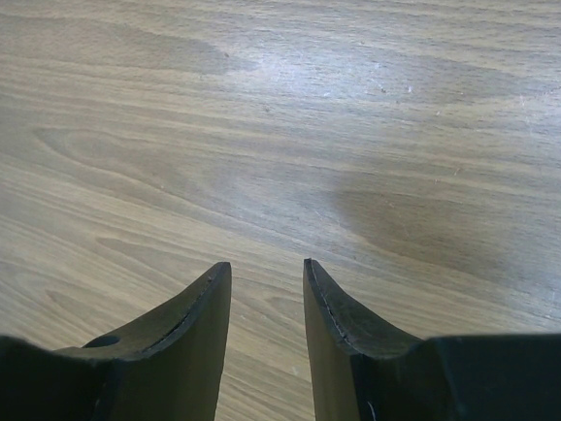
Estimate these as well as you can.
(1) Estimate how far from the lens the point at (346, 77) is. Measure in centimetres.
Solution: approximately 18.0 centimetres
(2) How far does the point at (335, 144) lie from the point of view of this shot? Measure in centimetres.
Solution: approximately 18.9 centimetres
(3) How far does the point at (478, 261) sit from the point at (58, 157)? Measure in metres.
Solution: approximately 0.281 metres
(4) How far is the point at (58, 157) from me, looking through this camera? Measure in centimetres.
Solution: approximately 27.9 centimetres
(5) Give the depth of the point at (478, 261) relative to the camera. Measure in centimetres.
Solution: approximately 17.1 centimetres
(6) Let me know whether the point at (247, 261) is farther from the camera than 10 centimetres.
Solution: yes
